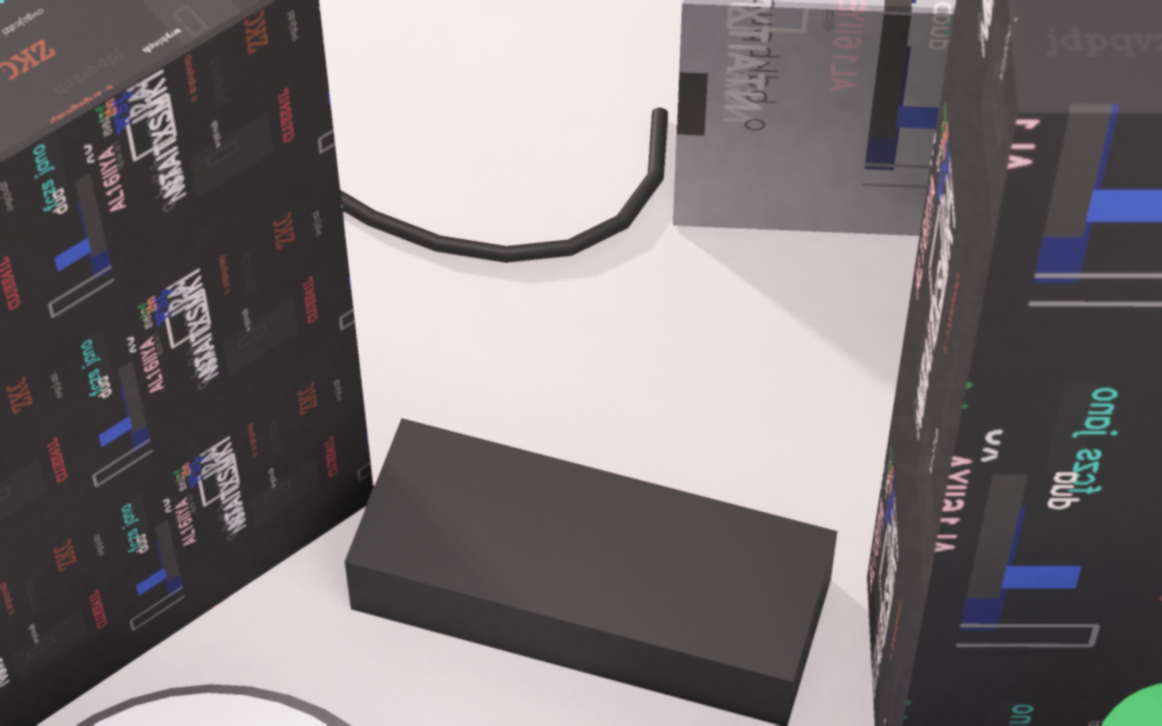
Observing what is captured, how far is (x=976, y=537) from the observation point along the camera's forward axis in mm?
494

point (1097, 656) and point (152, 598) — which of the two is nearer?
point (1097, 656)

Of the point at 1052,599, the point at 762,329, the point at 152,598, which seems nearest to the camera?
the point at 1052,599

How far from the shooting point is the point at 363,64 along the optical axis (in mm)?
693

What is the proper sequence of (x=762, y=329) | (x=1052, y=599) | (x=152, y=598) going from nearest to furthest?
(x=1052, y=599), (x=152, y=598), (x=762, y=329)

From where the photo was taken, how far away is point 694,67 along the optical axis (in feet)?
2.040

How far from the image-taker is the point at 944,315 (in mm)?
485

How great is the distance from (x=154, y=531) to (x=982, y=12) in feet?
0.699

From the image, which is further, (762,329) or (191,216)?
(762,329)

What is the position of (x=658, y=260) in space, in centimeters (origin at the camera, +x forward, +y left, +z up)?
(66.4, -1.7, 2.2)

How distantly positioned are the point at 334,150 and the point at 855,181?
0.155 metres

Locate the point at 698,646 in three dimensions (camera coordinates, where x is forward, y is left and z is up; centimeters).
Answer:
(59.1, -2.2, -5.4)

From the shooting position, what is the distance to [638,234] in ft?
2.190

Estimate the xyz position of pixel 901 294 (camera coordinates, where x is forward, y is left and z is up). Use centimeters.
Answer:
(65.9, -6.8, 1.5)

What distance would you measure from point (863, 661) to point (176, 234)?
17.4cm

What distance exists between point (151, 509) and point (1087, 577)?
176mm

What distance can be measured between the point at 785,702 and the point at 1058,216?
19.5 centimetres

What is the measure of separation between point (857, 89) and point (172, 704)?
0.184m

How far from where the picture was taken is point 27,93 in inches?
18.88

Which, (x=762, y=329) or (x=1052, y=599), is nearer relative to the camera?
(x=1052, y=599)

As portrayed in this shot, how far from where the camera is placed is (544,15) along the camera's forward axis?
2.298 ft

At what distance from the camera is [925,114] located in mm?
631

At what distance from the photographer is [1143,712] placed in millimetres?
465
